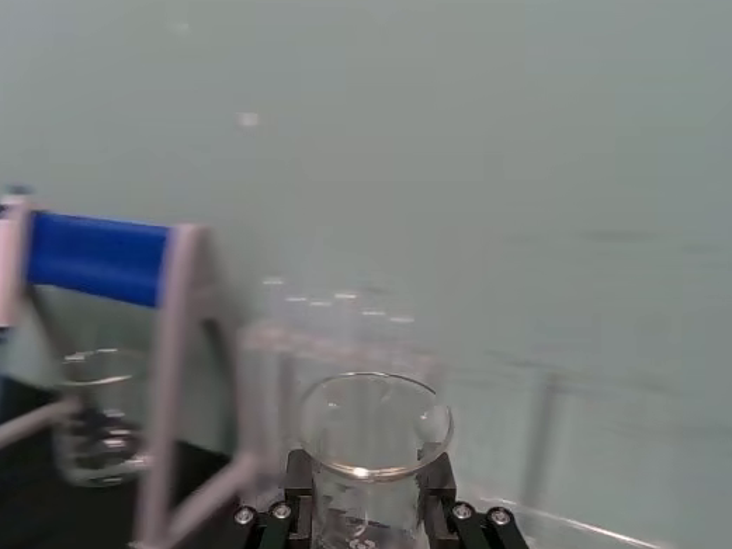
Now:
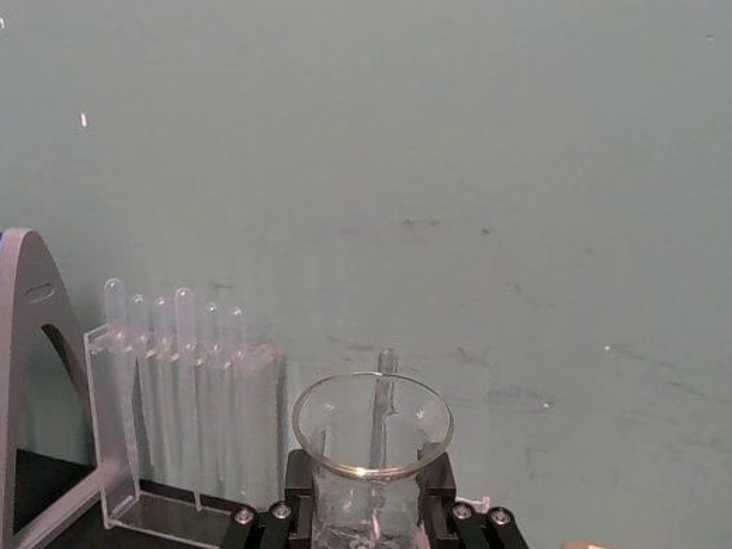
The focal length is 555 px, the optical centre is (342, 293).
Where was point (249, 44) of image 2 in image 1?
[423, 41]
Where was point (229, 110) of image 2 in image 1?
[396, 110]
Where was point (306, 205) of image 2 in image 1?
[473, 210]
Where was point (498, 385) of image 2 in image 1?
[681, 417]
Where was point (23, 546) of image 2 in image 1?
[176, 529]
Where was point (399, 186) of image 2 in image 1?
[581, 192]
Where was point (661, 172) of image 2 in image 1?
out of view
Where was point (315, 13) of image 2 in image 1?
[498, 7]
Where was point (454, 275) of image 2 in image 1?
[638, 293]
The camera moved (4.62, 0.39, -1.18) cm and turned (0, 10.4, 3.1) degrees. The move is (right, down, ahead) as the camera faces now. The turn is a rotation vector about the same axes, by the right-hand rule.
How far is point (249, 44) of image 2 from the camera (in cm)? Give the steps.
Match in image 1: (423, 41)
Lens distortion: small
Corrected for the turn = (423, 41) rotated by (0, -10.4, -3.1) degrees = (308, 42)
Shift in x = 308 − 249 = 59 px
Pixels from centre = 308 − 342 = -34 px
Depth = (focal length × move right − pixels from centre × move ahead) / shift = (555 × 4.62 − (-34) × (-1.18)) / 59 = (2564.1 − 40.12) / 59 = 2523.98 / 59 = 42.8 cm
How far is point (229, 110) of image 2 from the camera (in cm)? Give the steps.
Match in image 1: (396, 110)
Lens distortion: small
Corrected for the turn = (396, 110) rotated by (0, -10.4, -3.1) degrees = (285, 110)
Shift in x = 285 − 229 = 56 px
Pixels from centre = 285 − 342 = -57 px
Depth = (focal length × move right − pixels from centre × move ahead) / shift = (555 × 4.62 − (-57) × (-1.18)) / 56 = (2564.1 − 67.26) / 56 = 2496.84 / 56 = 44.6 cm
